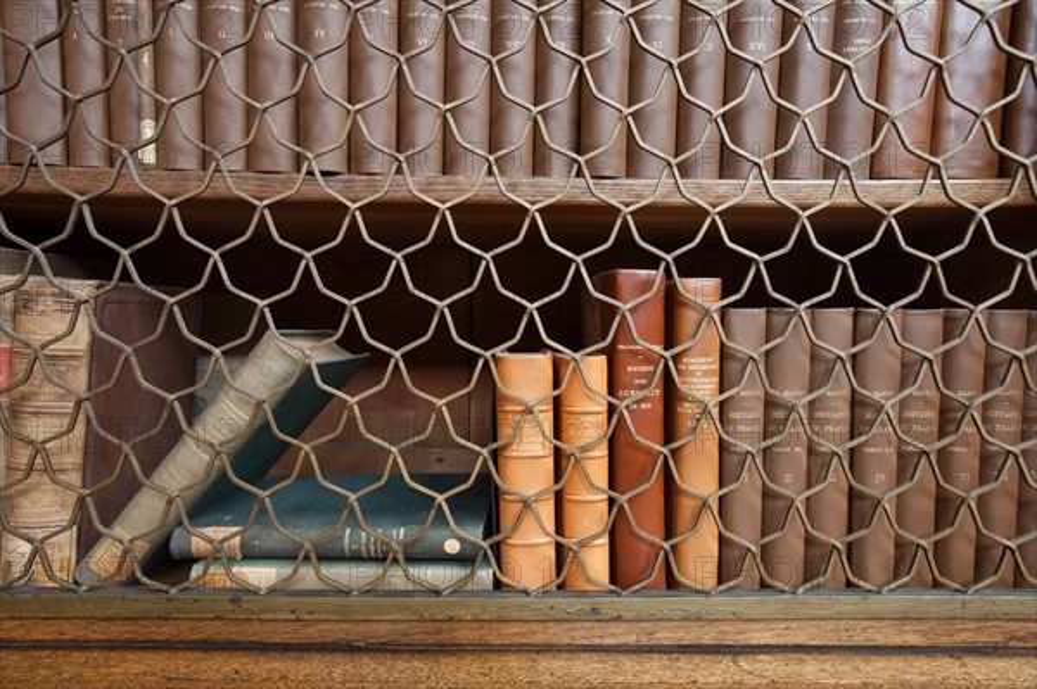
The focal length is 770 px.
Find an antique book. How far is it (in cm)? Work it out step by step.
Pixel: (635, 415)
Edges: (624, 270), (642, 587)
Size in pixels = sqrt((642 - 624)^2 + (587 - 270)^2) = 318 px
Real size: about 22.6 cm
Distance from the camera = focal length * real size / size in pixels = 770 * 22.6 / 318 = 54.7 cm
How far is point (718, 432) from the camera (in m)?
0.541
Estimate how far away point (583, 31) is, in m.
0.552
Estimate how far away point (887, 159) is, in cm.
55.3
